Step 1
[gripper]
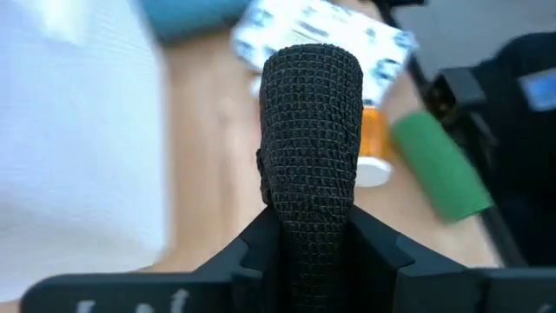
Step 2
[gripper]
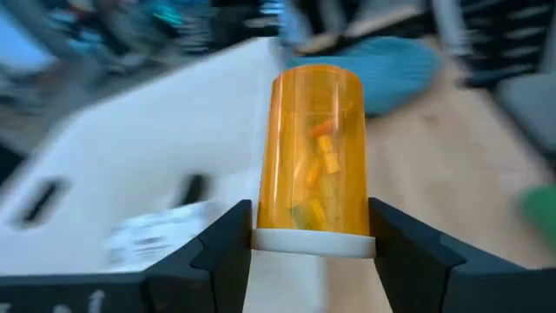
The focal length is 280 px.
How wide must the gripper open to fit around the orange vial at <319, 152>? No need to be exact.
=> 38 mm
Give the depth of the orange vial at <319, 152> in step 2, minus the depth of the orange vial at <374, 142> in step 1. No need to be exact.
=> -182 mm
